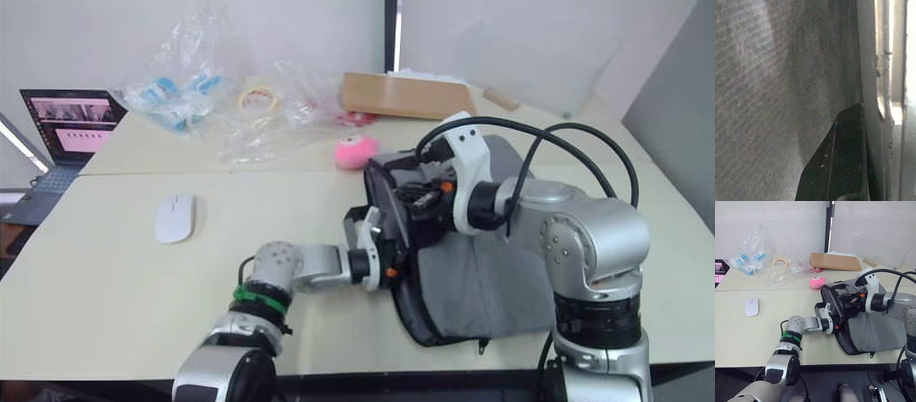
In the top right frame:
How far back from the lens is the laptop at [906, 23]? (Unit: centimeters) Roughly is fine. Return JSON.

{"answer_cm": 5}

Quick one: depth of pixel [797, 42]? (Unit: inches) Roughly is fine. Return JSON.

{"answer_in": 4}

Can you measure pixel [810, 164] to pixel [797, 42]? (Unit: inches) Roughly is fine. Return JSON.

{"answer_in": 2}

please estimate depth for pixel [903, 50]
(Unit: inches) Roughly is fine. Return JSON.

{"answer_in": 2}

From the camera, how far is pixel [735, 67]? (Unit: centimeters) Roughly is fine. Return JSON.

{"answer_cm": 7}

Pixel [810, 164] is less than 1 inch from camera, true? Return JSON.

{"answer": false}

